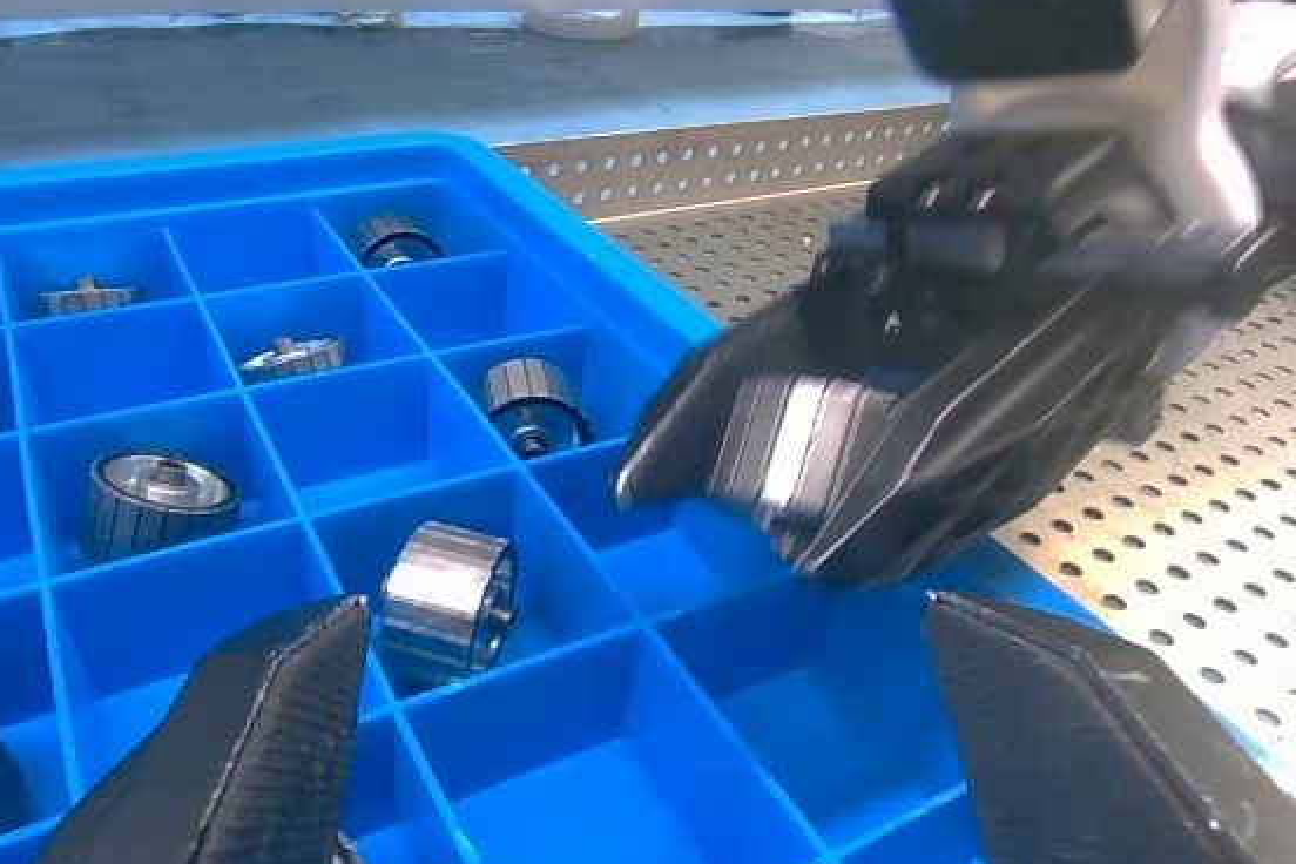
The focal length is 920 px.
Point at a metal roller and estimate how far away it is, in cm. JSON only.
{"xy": [151, 501], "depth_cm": 20.9}
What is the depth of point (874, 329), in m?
0.182
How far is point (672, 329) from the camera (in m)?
0.246
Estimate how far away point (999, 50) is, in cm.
15.4
